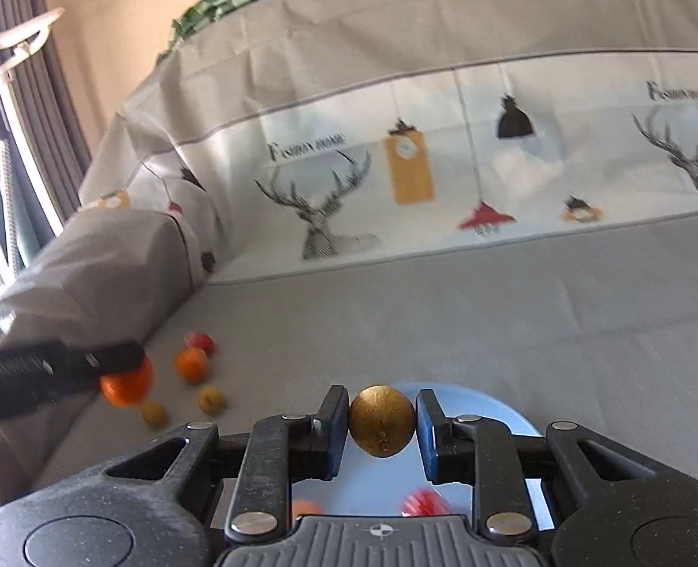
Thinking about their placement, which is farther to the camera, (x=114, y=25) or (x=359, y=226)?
(x=114, y=25)

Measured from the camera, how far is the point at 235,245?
72.6cm

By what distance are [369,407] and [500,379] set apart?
24.7 cm

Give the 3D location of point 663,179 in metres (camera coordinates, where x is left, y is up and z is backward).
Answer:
(-0.469, 0.162, -0.516)

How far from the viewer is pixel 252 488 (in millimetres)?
68

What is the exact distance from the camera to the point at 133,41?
0.821m

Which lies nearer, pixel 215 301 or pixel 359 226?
pixel 215 301

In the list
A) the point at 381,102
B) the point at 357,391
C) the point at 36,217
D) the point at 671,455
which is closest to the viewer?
the point at 671,455

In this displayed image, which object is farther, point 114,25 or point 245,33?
point 114,25

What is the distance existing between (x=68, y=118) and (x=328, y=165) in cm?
80.2

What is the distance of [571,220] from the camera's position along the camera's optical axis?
1.714ft

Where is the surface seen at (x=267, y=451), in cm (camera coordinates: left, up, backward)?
(1.7, -3.4, -8.3)

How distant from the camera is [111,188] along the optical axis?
0.727 m

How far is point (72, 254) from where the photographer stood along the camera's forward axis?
476 mm

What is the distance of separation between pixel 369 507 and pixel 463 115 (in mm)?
538

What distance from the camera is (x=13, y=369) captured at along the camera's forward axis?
0.459 feet

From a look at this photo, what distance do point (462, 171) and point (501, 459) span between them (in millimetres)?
592

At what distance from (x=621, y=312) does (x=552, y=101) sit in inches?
14.14

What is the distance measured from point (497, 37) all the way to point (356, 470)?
60.1 centimetres

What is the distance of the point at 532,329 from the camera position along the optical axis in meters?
0.378

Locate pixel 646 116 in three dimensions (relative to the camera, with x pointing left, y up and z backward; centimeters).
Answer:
(-44.7, 26.2, -51.2)

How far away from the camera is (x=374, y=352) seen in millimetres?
421

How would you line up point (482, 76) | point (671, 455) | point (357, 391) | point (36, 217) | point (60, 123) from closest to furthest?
point (671, 455)
point (357, 391)
point (482, 76)
point (36, 217)
point (60, 123)
